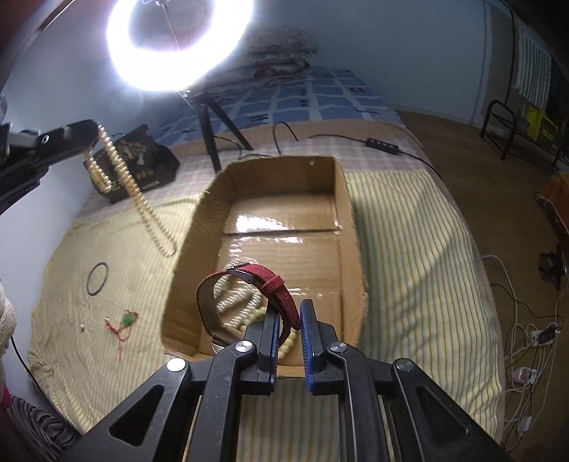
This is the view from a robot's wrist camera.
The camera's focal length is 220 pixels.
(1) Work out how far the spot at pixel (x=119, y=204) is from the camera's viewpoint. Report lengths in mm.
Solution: 420
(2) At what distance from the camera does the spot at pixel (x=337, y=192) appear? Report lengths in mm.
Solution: 284
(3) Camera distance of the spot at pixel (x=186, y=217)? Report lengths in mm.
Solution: 337
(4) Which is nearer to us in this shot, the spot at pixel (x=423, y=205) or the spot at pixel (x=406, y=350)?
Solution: spot at pixel (x=406, y=350)
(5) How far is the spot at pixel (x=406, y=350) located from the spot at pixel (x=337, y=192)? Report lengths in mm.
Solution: 214
